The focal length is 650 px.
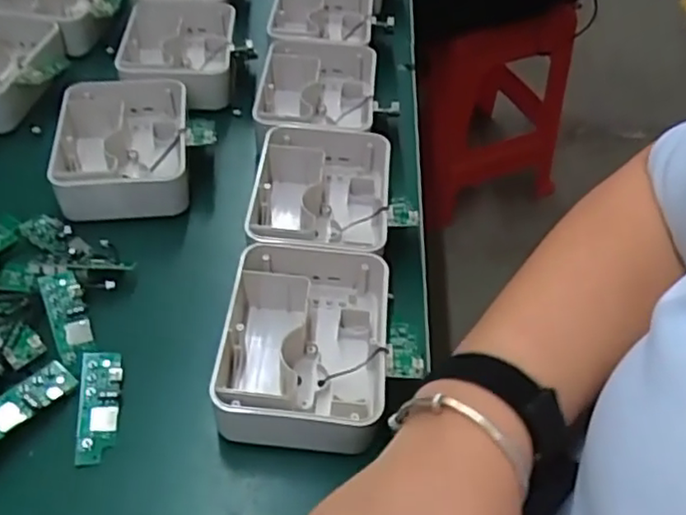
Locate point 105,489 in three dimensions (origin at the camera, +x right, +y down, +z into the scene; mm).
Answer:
(-134, 130, 363)

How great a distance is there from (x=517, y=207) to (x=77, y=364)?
127.7 cm

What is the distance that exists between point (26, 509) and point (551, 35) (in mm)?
1113

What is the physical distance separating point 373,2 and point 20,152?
396mm

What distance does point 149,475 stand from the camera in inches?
14.62

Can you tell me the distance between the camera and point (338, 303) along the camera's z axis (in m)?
0.45

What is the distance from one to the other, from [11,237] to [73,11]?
0.29 meters

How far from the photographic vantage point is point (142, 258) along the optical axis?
47.1 centimetres

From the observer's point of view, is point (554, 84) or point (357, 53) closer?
point (357, 53)

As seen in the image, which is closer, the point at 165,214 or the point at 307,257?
the point at 307,257

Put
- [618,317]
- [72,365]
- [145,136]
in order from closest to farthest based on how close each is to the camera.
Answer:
[618,317]
[72,365]
[145,136]

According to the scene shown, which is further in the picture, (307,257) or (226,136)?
(226,136)

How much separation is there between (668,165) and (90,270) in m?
0.37

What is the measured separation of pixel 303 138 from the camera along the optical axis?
1.695ft

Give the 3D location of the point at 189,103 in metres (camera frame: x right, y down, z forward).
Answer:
(-0.138, -0.138, 0.580)

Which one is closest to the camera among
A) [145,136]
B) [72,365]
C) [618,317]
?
[618,317]

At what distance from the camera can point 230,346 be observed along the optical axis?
0.40 metres

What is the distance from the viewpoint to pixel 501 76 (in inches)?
53.96

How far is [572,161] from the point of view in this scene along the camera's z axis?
5.221ft

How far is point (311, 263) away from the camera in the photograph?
17.63 inches

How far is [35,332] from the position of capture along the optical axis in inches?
16.49

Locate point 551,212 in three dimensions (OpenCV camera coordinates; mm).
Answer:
(499, -109, 1569)

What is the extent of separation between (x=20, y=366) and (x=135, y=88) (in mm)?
256
